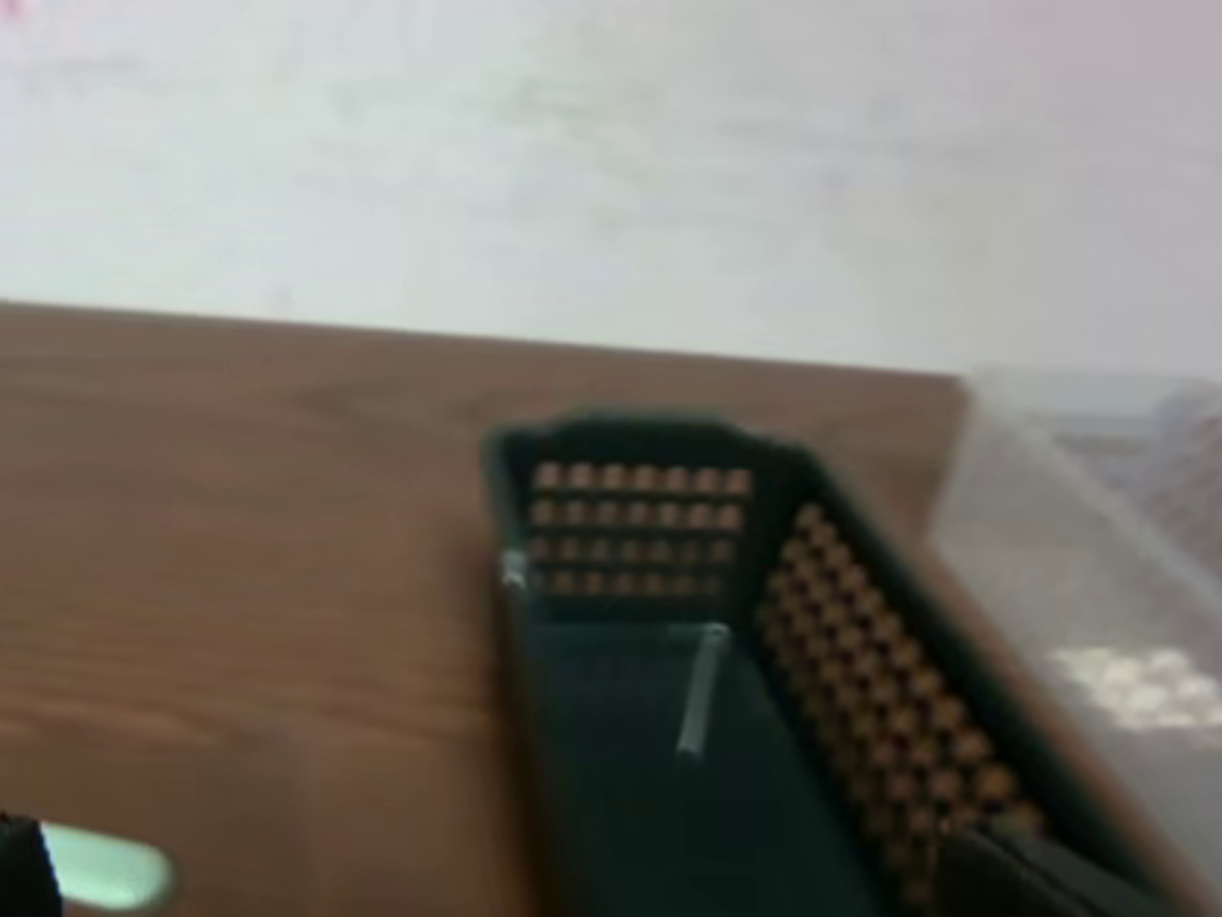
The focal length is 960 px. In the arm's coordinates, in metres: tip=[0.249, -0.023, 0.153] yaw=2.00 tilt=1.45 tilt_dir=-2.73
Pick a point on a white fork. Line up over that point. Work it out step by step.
White fork: at (110, 868)
Spot straight below the gripper: below the picture
Gap right in the picture ~ -0.088 m
Gap up in the picture ~ 0.112 m
Picture right, in the arm's axes = (cos(yaw), sin(yaw)) = (cos(2.00), sin(2.00)) = (-0.416, 0.909)
Picture up, in the arm's axes = (-sin(yaw), cos(yaw)) = (-0.909, -0.416)
Move = gap right * picture right + gap up * picture up = -0.088 * (-0.416, 0.909) + 0.112 * (-0.909, -0.416) = (-0.065, -0.127) m
Goal = tip + move = (0.249, -0.023) + (-0.065, -0.127) = (0.184, -0.150) m
Distance to move = sqrt((-0.065)**2 + (-0.127)**2) = 0.143 m
Already lined up (within 0.02 m)? 0.143 >= 0.02, so no
